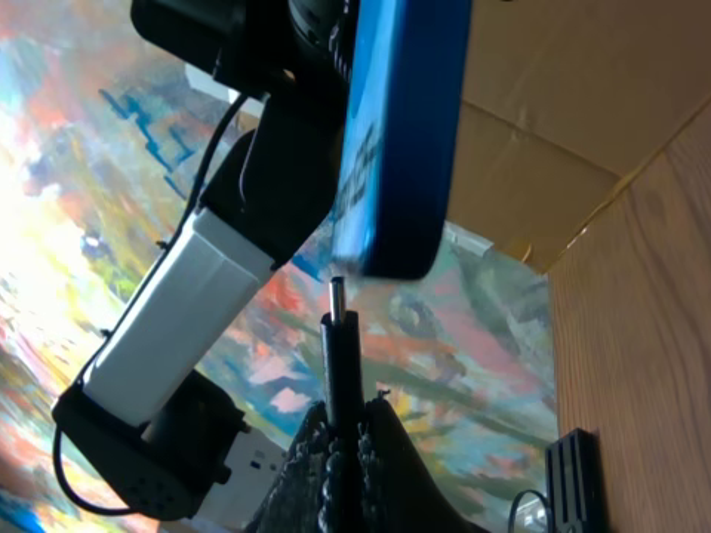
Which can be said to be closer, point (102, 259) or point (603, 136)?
point (603, 136)

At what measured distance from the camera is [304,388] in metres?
1.377

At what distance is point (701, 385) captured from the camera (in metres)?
0.449

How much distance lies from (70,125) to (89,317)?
2.338ft

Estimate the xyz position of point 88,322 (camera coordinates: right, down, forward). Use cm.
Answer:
(-87.1, 18.1, 152.5)

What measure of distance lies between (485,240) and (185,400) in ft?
2.133

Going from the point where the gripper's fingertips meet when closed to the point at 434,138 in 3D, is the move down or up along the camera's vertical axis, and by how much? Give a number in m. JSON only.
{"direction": "up", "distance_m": 0.048}

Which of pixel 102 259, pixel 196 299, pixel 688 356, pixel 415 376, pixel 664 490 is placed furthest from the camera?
pixel 102 259

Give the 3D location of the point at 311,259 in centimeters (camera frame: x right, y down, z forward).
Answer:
(-9.5, -1.5, 104.5)

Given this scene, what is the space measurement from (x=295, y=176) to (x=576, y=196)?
65.6 cm

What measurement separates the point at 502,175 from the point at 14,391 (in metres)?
2.308

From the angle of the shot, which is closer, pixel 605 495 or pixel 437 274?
pixel 605 495

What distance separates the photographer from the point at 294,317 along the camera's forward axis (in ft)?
3.904

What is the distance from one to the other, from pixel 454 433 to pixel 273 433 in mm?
623

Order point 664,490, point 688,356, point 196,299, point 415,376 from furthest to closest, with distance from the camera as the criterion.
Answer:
point 415,376, point 688,356, point 664,490, point 196,299

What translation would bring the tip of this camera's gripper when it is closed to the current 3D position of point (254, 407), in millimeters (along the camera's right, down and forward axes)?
(-320, 417, 1429)

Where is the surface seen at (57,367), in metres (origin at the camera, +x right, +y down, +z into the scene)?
(-1.150, 0.391, 1.796)

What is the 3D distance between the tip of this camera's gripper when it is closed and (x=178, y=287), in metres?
0.202

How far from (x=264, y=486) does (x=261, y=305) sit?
84.3cm

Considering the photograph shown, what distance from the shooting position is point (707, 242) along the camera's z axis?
524 mm

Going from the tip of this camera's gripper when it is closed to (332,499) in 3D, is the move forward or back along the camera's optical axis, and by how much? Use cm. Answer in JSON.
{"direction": "back", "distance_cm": 3.1}

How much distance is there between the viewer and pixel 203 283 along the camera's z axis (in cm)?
26.6

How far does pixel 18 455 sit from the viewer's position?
258.5 cm

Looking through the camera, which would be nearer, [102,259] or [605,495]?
[605,495]

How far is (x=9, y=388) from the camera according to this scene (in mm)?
2073

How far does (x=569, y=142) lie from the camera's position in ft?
2.388

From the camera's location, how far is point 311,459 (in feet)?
0.242
